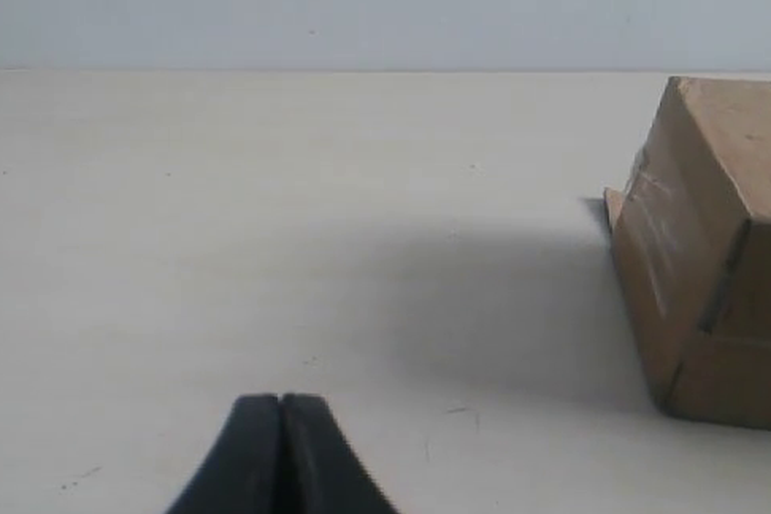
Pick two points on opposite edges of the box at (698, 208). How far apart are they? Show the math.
True span ≈ 15.6 cm
Opposite edges: (698, 80), (698, 419)
Span in pixels = 419 − 80 = 339 px
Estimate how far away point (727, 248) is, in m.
0.29
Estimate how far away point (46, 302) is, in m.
0.41
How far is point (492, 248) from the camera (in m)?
0.45
